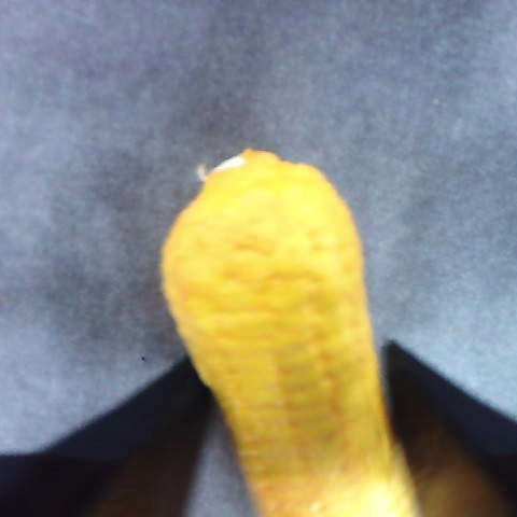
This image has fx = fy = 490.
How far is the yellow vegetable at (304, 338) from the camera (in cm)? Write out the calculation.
Real size ≈ 4.1 cm
Opposite edges: (194, 363), (371, 324)
Size in pixels = sqrt((371 - 194)^2 + (363 - 324)^2) = 181 px
Distance = focal length * real size / size in pixels = 490 * 4.1 / 181 = 11.1 cm
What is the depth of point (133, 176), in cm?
13.0
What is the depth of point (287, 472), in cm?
11.0
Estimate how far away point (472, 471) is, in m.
0.080
